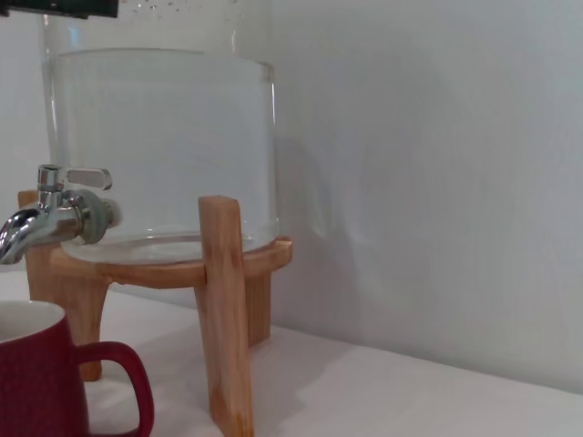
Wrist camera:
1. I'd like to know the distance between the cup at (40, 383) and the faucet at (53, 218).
9.7cm
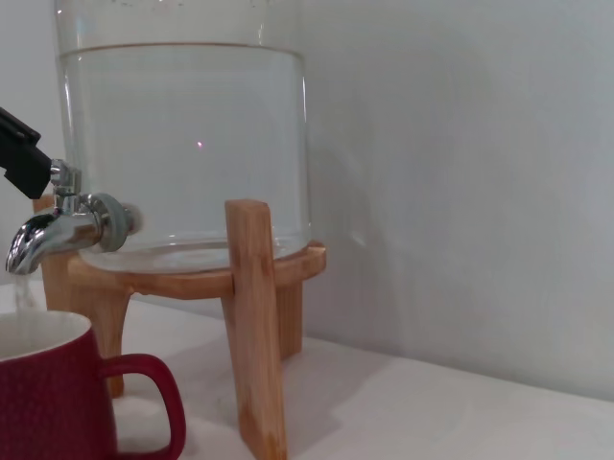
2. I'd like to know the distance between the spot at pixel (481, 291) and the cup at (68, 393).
29.4cm
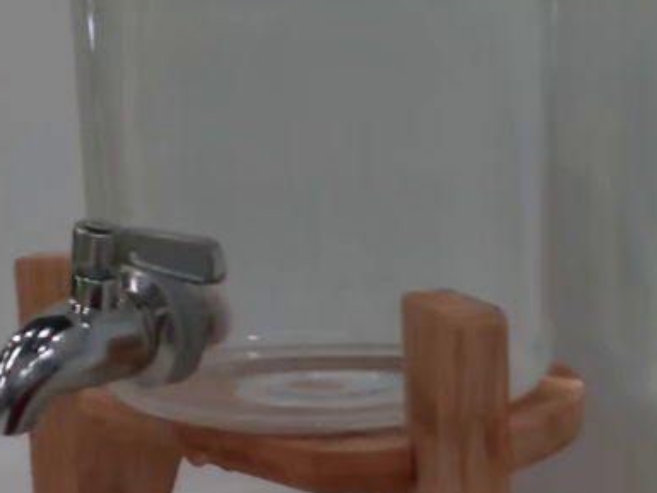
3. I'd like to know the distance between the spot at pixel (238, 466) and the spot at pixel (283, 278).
5.6cm
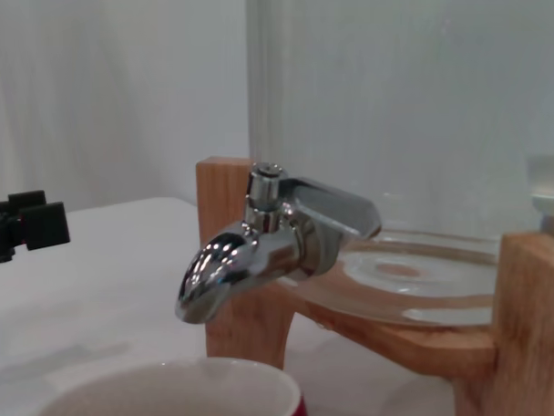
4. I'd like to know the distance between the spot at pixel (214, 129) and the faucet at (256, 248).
47.7cm
